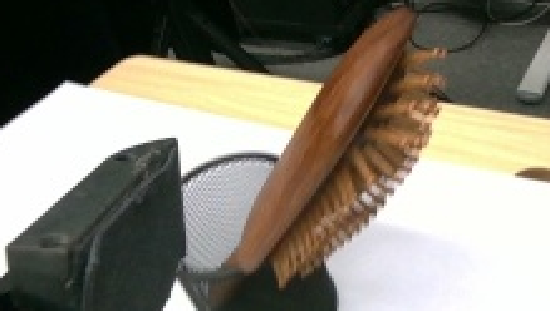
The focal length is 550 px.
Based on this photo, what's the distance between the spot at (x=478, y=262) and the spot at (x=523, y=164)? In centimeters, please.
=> About 12 cm, straight-line.
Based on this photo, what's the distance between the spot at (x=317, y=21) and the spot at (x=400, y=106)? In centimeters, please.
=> About 167 cm, straight-line.
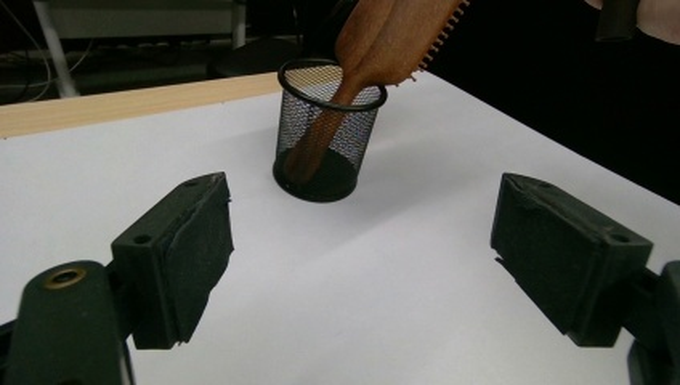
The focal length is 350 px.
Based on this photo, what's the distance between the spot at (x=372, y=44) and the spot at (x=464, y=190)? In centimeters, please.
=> About 18 cm, straight-line.
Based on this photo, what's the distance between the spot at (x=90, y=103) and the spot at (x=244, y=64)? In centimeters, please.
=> About 69 cm, straight-line.
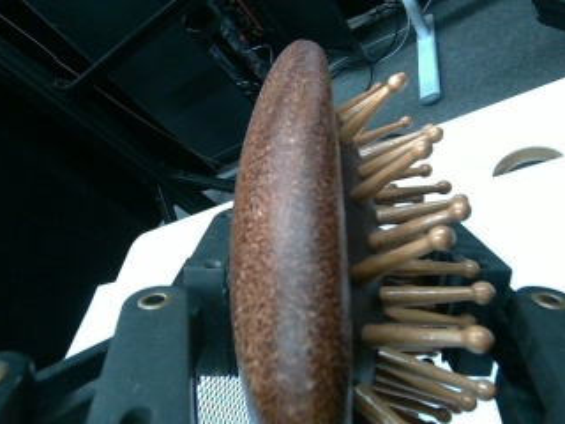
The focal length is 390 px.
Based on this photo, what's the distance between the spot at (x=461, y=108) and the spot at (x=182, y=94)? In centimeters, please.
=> About 103 cm, straight-line.
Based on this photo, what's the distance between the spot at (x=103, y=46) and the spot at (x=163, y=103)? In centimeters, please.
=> About 28 cm, straight-line.
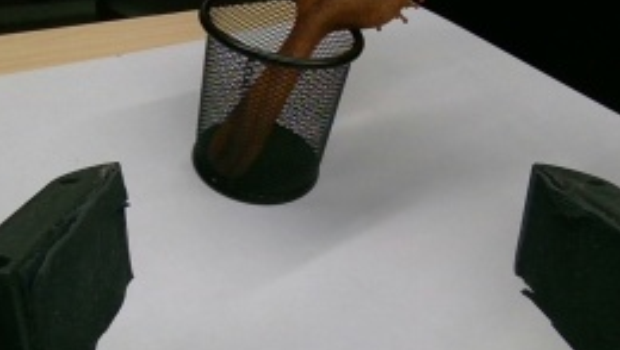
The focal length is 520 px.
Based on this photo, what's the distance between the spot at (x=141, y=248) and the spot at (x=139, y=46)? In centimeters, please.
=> About 26 cm, straight-line.
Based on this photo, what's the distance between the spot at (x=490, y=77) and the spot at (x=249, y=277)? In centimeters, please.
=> About 37 cm, straight-line.
